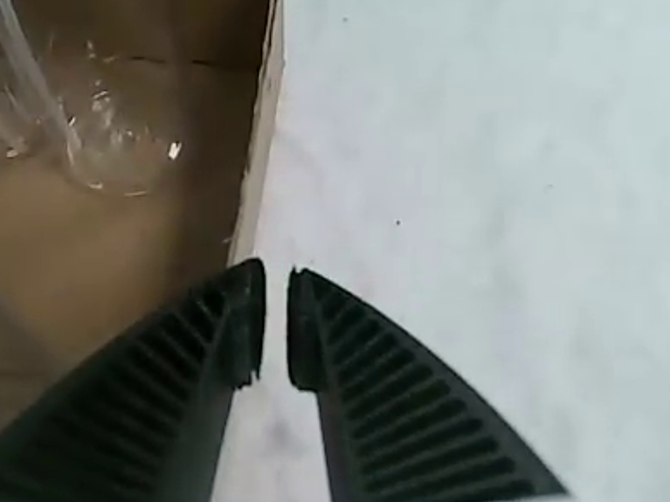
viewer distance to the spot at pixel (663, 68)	9.6 inches
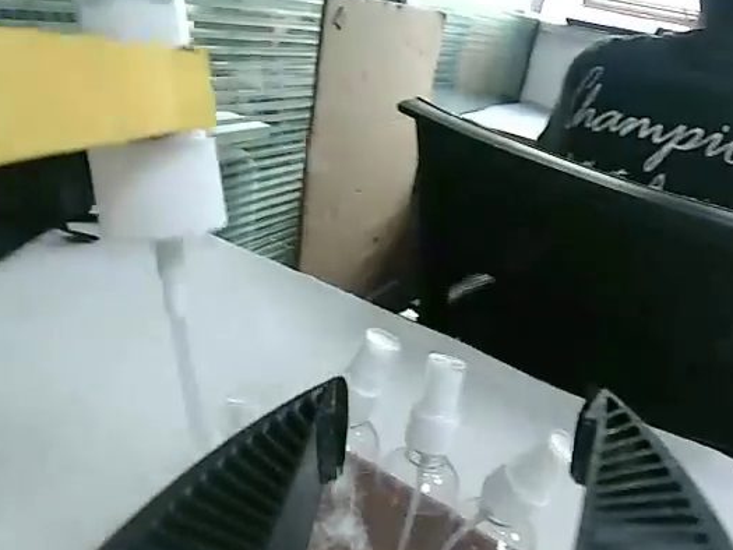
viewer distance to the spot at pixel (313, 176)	48.5 inches
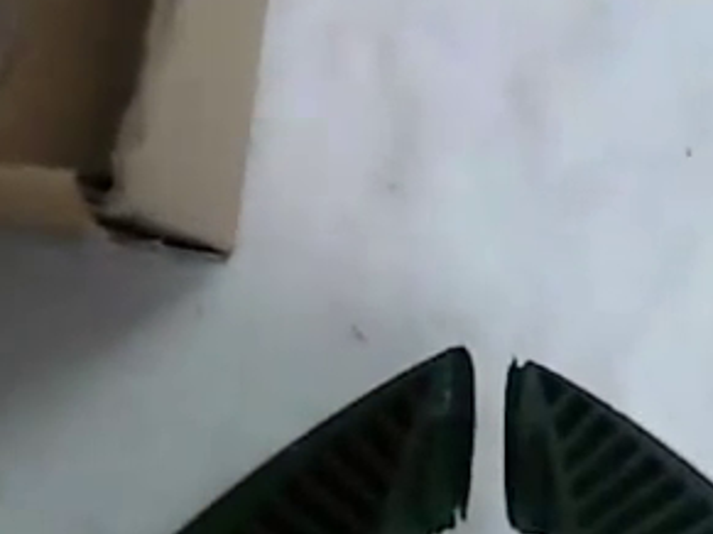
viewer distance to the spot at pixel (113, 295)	6.4 inches
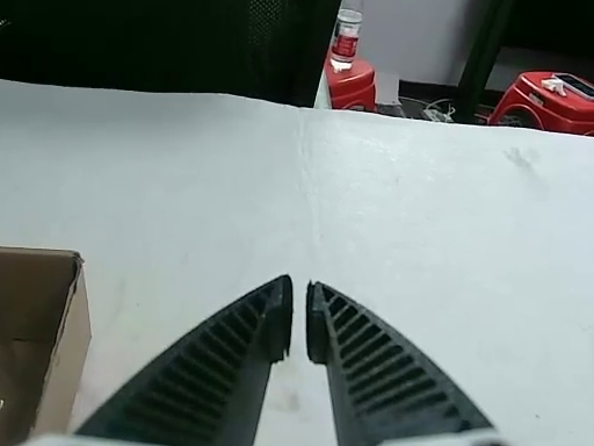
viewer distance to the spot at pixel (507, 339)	10.9 inches
